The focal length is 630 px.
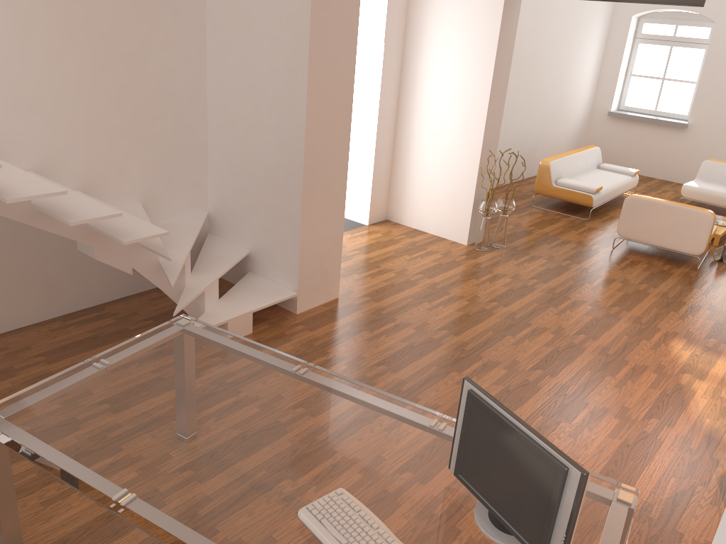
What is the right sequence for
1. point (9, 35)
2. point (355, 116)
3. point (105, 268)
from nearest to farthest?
point (9, 35) < point (105, 268) < point (355, 116)

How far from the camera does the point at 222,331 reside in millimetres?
3105

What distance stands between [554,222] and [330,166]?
13.8ft

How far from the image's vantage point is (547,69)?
9.63m

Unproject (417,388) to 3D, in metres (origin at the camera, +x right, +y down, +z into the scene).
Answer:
(0.36, 0.77, 4.15)

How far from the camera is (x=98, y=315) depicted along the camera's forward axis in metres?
4.73

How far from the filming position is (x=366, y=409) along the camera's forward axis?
259 cm

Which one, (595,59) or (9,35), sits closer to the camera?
(9,35)

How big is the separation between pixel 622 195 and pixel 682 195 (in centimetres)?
113

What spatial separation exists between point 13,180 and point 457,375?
2958mm

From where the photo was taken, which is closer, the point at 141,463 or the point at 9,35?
the point at 141,463

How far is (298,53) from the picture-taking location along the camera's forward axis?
4.33 meters

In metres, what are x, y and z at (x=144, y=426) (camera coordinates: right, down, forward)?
(-0.83, 0.58, 2.38)

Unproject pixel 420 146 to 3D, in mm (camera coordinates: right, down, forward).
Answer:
(634, -1397, 6981)

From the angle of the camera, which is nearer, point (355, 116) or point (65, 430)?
point (65, 430)

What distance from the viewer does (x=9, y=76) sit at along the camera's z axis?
392 cm

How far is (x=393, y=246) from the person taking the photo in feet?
21.9

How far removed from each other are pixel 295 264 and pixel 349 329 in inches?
25.8

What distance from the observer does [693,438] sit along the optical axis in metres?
3.88

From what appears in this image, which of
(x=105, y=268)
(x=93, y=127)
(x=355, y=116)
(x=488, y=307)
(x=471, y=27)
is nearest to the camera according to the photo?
(x=93, y=127)

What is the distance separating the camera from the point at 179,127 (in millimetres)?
4965

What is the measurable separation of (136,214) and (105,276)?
612mm

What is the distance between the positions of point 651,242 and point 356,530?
5998 millimetres
